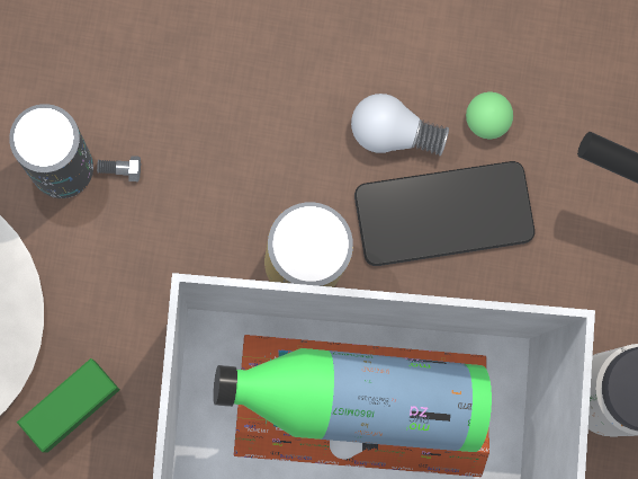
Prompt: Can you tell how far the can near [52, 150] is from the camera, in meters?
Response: 1.20 metres

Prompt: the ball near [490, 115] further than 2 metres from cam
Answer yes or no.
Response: No

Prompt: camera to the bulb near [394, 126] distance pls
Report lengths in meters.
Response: 1.31 metres

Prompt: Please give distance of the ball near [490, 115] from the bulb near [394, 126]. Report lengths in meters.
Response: 0.08 metres

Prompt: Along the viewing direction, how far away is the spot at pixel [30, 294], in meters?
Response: 1.30 metres

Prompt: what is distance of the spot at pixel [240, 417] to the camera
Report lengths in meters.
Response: 1.24 metres

